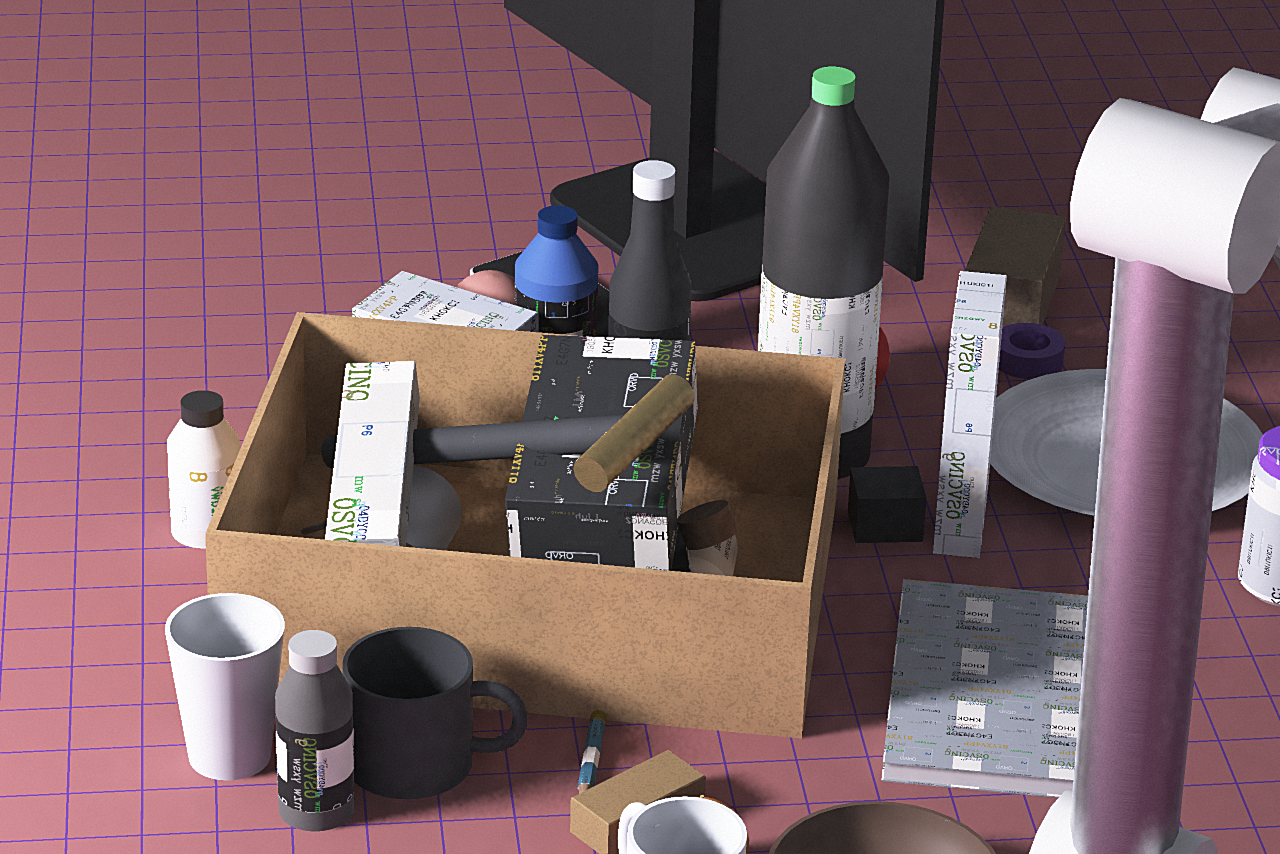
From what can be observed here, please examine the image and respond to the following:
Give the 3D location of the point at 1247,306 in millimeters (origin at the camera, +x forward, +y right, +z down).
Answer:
(2968, 490, -97)

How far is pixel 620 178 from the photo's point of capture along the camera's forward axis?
310.8 centimetres

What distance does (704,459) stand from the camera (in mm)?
2692

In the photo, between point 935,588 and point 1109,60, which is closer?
point 935,588

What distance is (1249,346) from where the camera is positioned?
9.555 ft

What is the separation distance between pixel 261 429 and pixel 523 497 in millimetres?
209

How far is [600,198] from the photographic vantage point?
3.076 metres

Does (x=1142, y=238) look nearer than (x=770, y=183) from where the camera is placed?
Yes

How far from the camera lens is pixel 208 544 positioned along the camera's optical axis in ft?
7.958

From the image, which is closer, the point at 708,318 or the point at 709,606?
the point at 709,606

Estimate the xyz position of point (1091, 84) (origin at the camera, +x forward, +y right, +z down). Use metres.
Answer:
(3.310, 0.406, -0.308)

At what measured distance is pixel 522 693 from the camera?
2.457m

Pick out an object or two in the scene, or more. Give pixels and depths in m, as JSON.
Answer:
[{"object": "pencil", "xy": [592, 751], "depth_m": 2.413}, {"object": "box", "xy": [1022, 259], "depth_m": 2.912}]

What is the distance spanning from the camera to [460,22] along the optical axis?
3.386m

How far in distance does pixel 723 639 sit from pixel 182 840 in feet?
1.229

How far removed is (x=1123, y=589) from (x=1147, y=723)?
0.090 m

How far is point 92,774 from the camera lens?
239.3 cm

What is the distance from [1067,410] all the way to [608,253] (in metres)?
0.430
